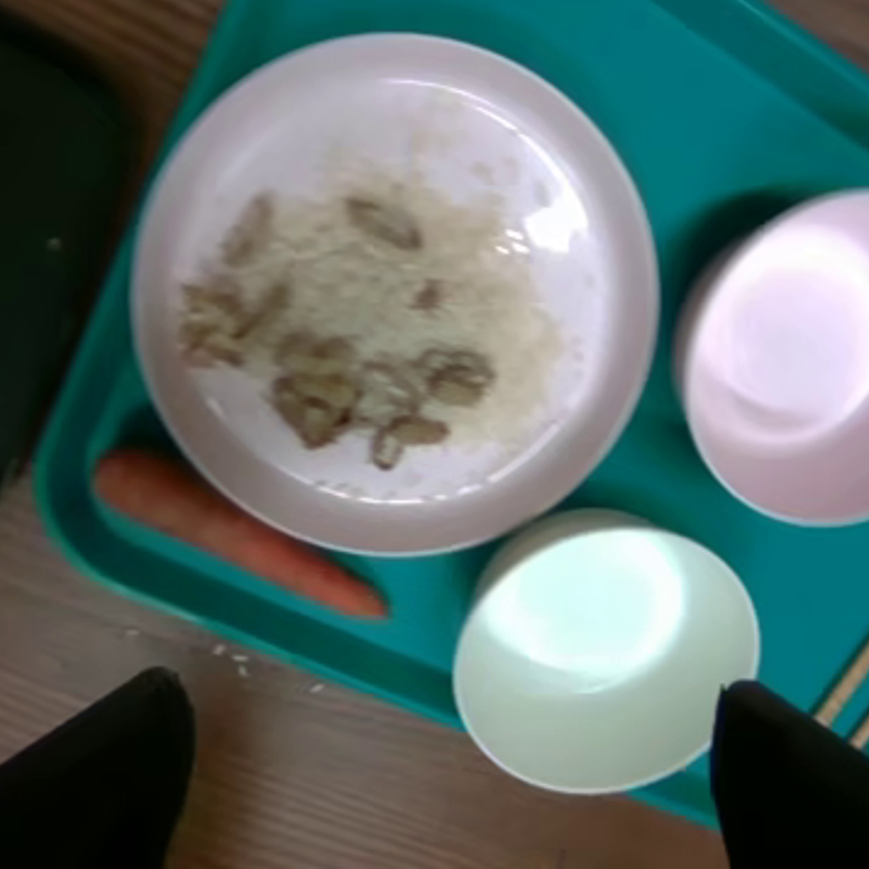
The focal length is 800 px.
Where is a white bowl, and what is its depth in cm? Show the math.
Position in the image: (611, 633)
Edge pixels: (554, 789), (656, 528)
Span in the image = √((656 − 554)² + (789 − 528)²) = 280 px
True span ≈ 11.4 cm
Distance from the camera = focal length × true span / span in the image = 800 × 11.4 / 280 = 32.6 cm
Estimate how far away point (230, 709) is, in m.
0.348
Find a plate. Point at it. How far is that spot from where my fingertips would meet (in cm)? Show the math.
Where the fingertips would meet: pixel (446, 712), depth ≈ 9.5 cm
Plate: pixel (389, 103), depth ≈ 27.6 cm
Ahead = object depth − fingertip depth = 27.6 − 9.5 = 18.1 cm
Right of the fingertips ≈ -2.2 cm
Down from the fingertips ≈ -14.8 cm
Distance = √(ahead² + right² + down²) = √(18.1² + (-2.2)² + (-14.8)²) = 23.5 cm
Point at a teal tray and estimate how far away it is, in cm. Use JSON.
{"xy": [740, 115], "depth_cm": 29.5}
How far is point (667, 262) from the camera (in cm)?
30.8
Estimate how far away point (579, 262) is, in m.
0.299
